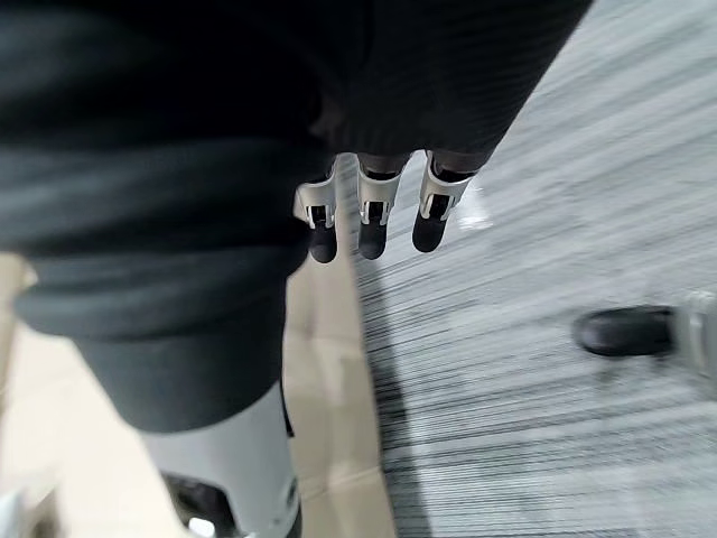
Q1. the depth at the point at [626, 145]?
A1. The camera is separated from the point at [626, 145] by 51.9 centimeters.

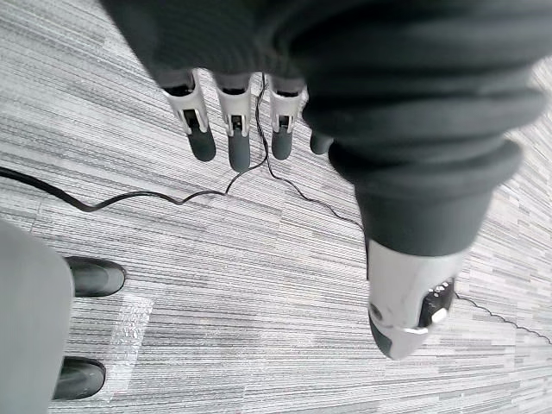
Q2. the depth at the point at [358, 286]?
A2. The camera is separated from the point at [358, 286] by 82.9 centimeters.

